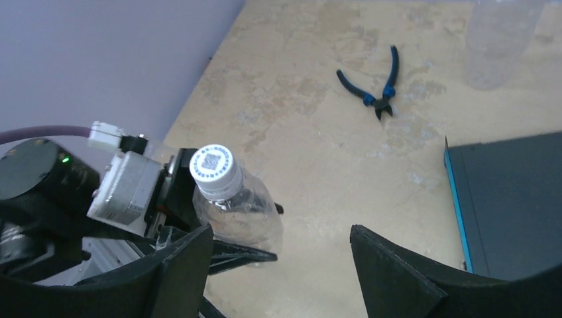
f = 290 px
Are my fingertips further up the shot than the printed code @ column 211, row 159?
no
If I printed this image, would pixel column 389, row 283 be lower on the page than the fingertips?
yes
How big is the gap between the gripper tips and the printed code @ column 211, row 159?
about 71 millimetres
